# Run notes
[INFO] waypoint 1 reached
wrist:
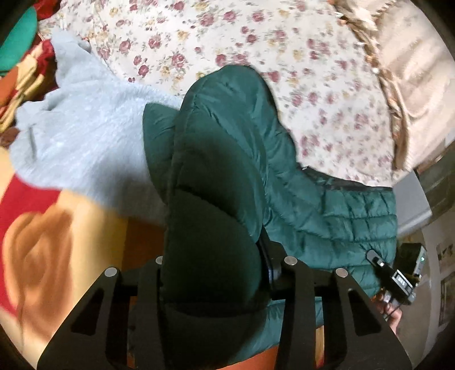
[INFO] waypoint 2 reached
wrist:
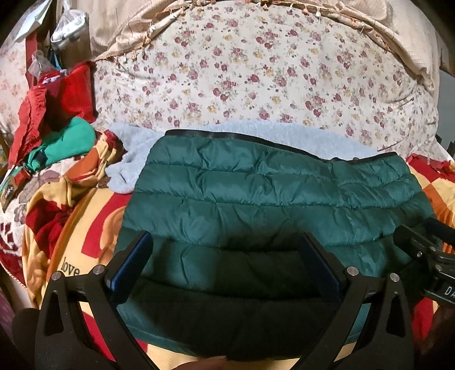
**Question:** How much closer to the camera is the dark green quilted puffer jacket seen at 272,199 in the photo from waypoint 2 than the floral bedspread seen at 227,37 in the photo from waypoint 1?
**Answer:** 9 cm

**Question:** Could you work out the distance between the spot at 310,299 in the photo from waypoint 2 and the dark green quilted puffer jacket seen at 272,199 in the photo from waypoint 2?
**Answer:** 9 cm

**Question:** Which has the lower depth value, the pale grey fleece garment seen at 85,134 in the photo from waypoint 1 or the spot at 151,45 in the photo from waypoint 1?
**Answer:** the pale grey fleece garment seen at 85,134 in the photo from waypoint 1

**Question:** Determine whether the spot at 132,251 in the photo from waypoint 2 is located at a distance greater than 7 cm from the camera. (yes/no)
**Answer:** yes

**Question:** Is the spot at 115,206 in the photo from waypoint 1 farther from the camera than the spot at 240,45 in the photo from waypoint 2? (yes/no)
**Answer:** no

